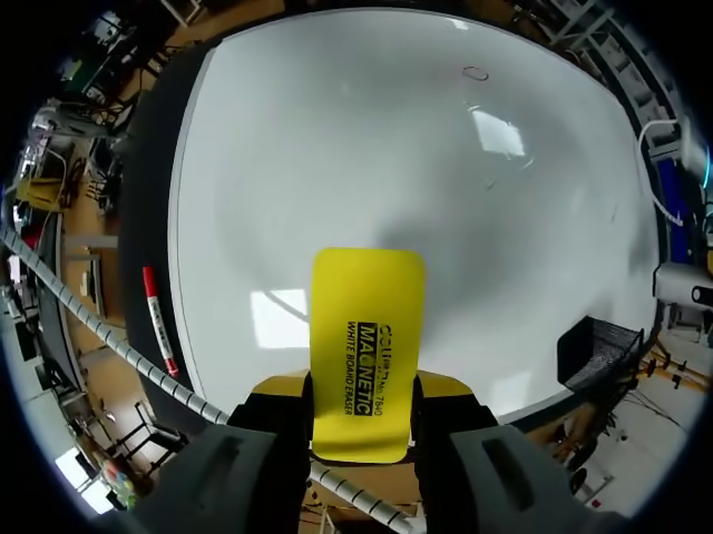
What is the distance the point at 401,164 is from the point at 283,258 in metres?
0.13

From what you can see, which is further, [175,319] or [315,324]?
[175,319]

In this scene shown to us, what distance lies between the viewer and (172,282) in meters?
0.20

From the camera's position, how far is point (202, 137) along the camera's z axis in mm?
192

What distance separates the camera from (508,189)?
0.19 meters

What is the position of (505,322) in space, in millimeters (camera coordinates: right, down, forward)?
(141, 49, 197)

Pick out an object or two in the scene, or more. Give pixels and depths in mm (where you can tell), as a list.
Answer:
- red marker (158, 322)
- yellow eraser (367, 345): 90 mm
- whiteboard (367, 155): 191 mm
- black mesh holder (598, 352)

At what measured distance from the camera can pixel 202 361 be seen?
0.676 ft

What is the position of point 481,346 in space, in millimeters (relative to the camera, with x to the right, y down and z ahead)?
(116, 72, 199)

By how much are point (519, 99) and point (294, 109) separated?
0.27 metres

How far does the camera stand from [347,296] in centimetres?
9.2

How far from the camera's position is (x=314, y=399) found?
88 millimetres

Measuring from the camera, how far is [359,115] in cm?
18.9

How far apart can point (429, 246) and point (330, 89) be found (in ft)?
0.62

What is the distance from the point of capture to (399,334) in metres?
0.09

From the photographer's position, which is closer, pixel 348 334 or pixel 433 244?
pixel 348 334

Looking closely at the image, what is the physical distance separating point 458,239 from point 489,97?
0.18m
